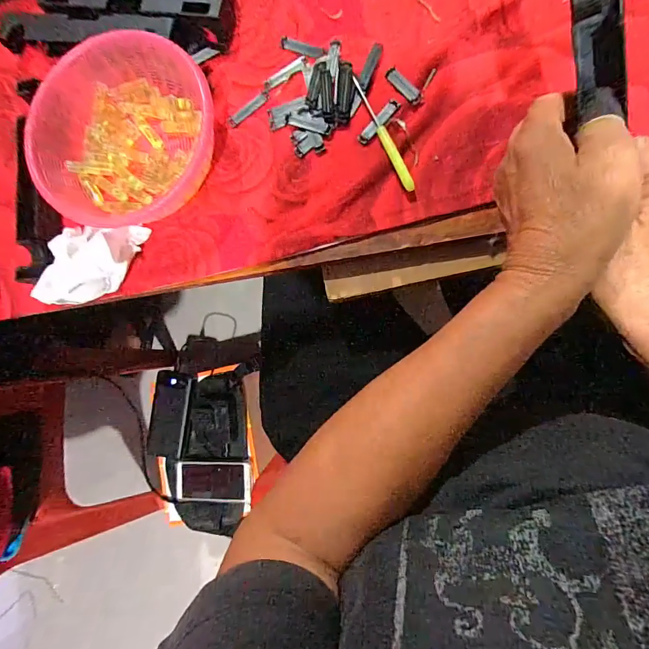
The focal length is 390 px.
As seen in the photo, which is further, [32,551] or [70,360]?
[70,360]

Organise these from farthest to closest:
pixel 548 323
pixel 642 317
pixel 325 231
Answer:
pixel 325 231, pixel 642 317, pixel 548 323

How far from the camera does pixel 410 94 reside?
34.2 cm

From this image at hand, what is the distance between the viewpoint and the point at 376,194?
1.124 ft

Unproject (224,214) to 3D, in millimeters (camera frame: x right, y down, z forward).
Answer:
(-92, -102, 359)

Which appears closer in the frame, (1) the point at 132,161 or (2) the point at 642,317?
(2) the point at 642,317

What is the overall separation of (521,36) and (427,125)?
100 mm

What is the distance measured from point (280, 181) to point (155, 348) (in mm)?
662

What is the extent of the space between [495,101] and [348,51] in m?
0.138

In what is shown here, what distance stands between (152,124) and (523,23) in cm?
34.0

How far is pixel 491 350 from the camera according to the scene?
210 mm

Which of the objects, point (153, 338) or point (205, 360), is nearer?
point (205, 360)

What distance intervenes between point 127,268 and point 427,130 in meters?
0.297

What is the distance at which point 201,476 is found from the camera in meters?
0.709

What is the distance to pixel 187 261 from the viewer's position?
0.362 meters

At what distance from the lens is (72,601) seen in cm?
97.1

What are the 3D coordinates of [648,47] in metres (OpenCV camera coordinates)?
(0.260, -0.222, 0.313)

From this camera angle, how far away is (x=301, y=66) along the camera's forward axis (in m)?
0.359

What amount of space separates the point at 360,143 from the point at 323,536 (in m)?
0.311

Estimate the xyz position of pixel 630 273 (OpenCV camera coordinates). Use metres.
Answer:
(0.177, -0.030, 0.226)

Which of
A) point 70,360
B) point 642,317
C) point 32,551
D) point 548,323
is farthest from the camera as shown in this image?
point 70,360

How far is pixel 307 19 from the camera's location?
14.38 inches

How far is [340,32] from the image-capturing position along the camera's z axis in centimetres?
35.7
